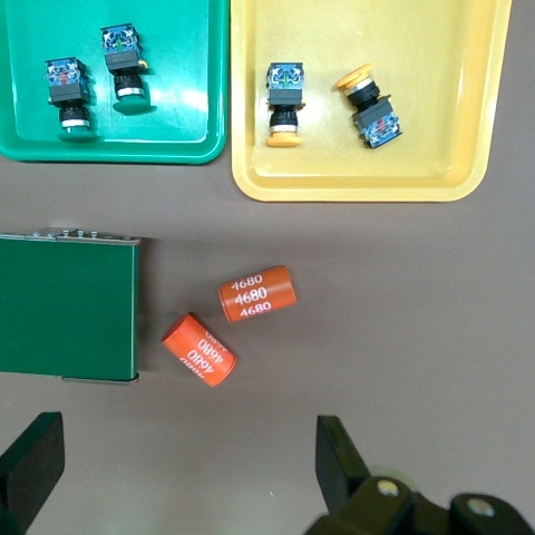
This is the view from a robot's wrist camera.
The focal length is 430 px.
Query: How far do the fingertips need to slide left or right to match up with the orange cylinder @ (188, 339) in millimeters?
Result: 23 mm to the left
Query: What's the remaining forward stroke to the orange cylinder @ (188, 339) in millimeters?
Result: 313 mm
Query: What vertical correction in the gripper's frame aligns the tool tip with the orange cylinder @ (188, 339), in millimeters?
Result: 55 mm down
